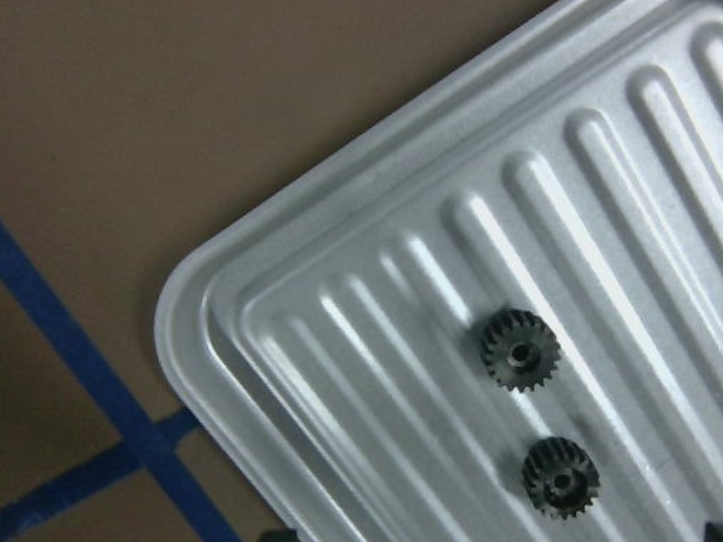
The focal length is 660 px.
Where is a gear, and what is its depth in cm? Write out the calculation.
Location: (561, 475)
Endpoints: (541, 439), (577, 511)
Span in the image = sqrt((577 - 541)**2 + (511 - 439)**2) = 80 px
Actual span ~ 2.3 cm
Depth = focal length * actual span / span in the image = 660 * 2.3 / 80 = 19.0 cm
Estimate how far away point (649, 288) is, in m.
0.190
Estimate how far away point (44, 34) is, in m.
0.163
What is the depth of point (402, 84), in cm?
17.3
